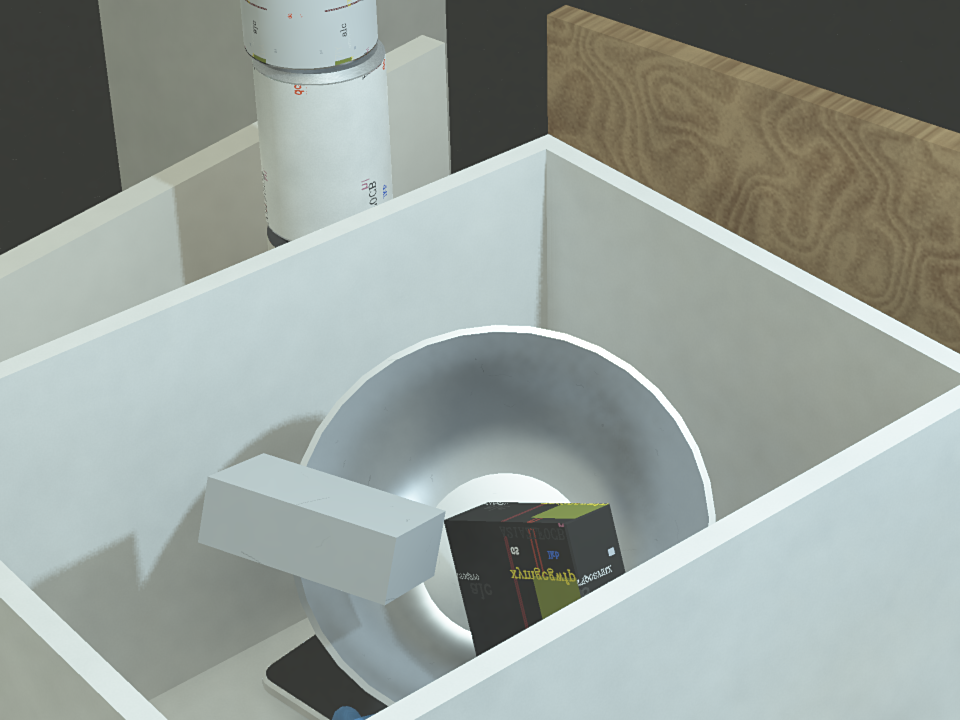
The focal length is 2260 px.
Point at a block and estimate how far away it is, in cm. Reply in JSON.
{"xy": [321, 527], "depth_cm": 94.2}
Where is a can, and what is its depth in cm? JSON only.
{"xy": [323, 143], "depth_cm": 124.2}
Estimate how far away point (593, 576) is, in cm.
94.5
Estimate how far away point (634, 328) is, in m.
1.144
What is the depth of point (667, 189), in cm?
149.1
